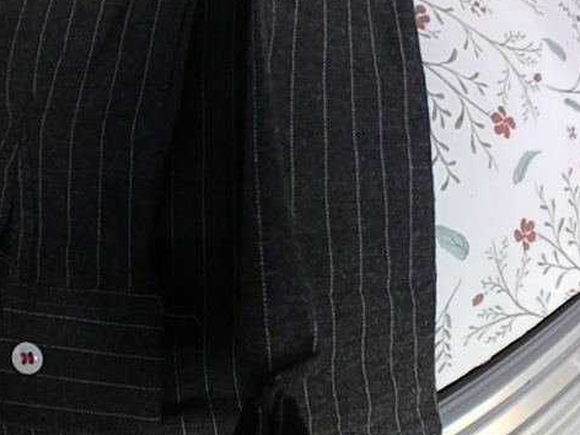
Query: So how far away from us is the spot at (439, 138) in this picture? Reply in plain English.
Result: Depth: 19.0cm.
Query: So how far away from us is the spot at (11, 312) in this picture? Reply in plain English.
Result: Depth: 12.7cm.
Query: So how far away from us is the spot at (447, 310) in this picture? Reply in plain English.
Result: Depth: 19.5cm.
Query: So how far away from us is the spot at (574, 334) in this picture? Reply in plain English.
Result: Depth: 23.2cm.
